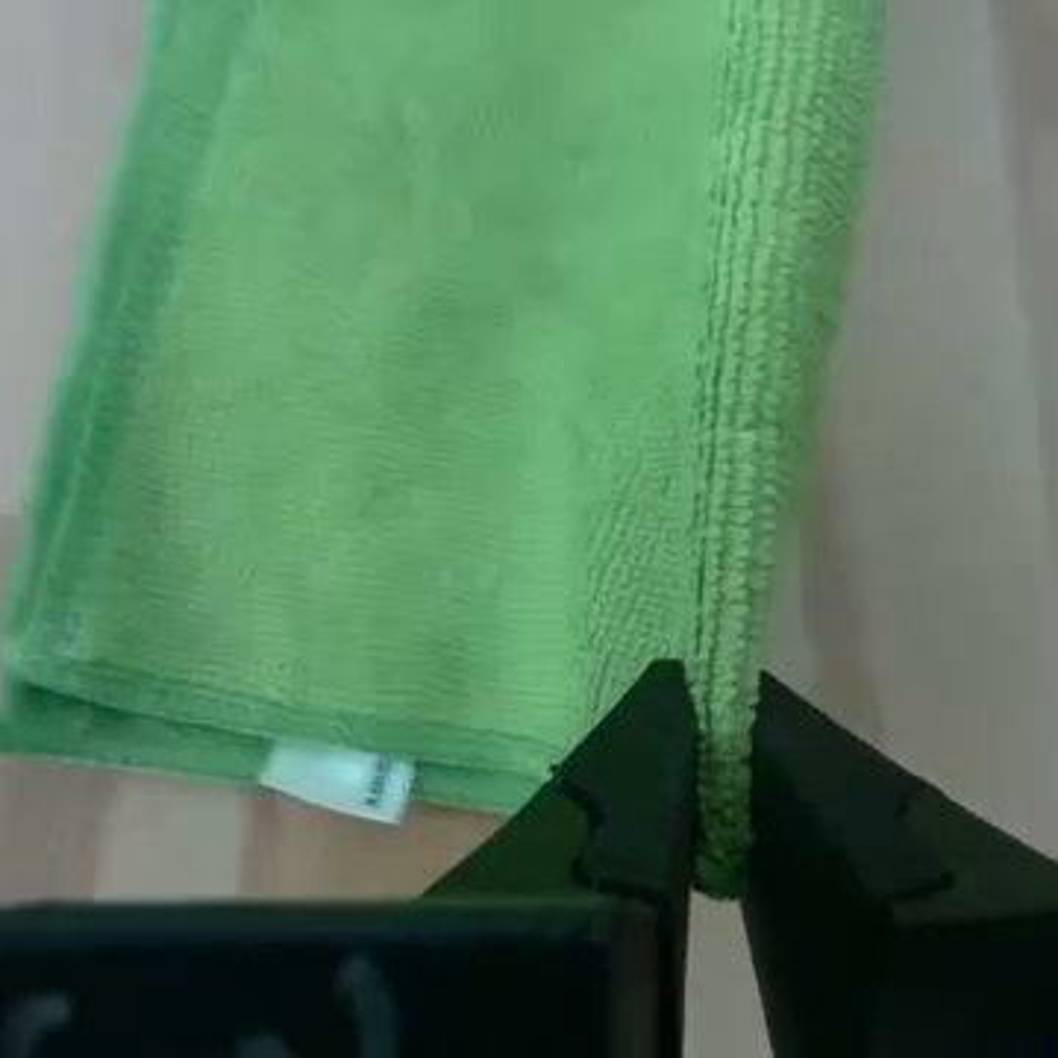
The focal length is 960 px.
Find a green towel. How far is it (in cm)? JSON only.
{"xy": [430, 421], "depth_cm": 14.9}
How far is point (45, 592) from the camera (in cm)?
13.4
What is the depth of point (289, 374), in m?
0.15
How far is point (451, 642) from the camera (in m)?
0.14
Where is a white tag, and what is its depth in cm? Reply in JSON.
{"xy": [348, 780], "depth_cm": 13.8}
